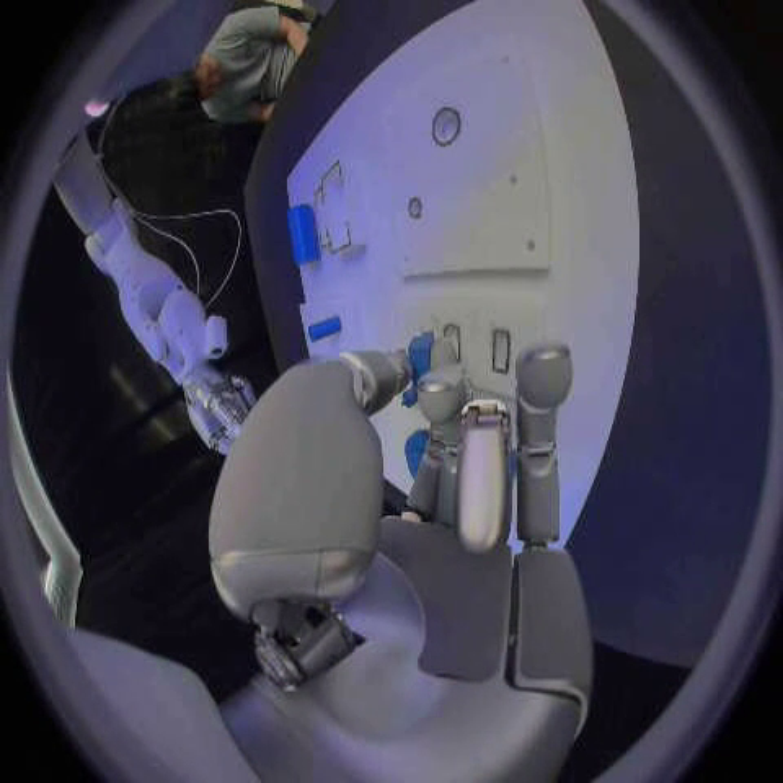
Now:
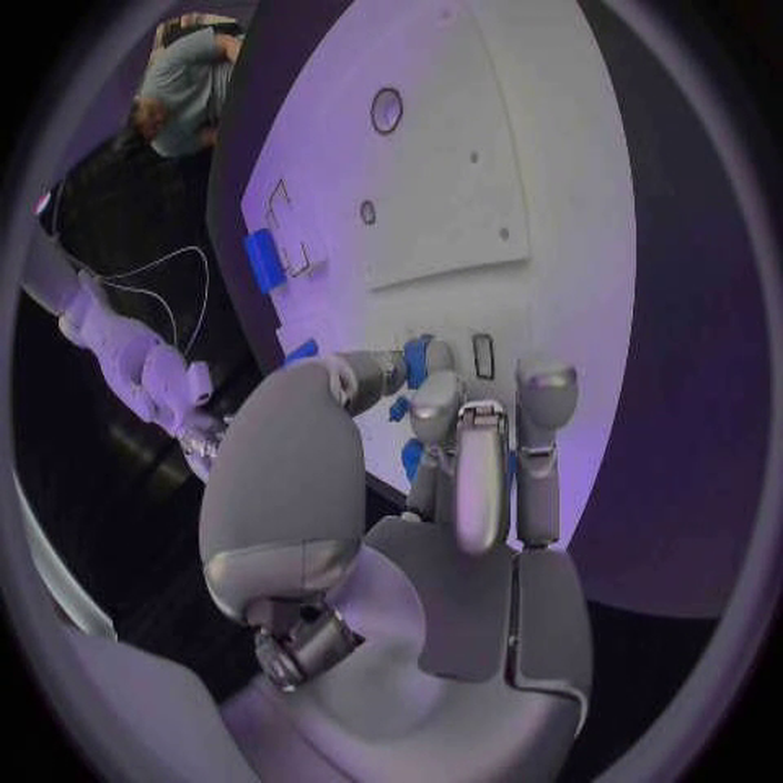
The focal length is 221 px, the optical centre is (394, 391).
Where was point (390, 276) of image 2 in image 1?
[426, 266]
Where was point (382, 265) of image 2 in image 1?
[420, 255]
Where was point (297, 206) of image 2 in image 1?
[349, 189]
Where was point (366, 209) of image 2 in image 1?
[413, 205]
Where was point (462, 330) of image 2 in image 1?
[484, 323]
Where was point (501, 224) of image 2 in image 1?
[529, 237]
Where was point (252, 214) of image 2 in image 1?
[298, 189]
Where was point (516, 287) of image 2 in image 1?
[535, 294]
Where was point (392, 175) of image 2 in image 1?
[442, 180]
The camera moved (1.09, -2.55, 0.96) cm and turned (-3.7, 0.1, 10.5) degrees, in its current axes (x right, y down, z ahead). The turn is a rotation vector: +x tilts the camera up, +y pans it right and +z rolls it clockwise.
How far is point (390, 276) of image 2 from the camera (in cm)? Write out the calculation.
Match in image 1: (426, 266)
Lens distortion: too large to triangulate
Depth ≈ 13.7 cm
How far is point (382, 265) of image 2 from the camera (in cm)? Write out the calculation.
Match in image 1: (420, 255)
Lens distortion: too large to triangulate
Depth ≈ 13.6 cm
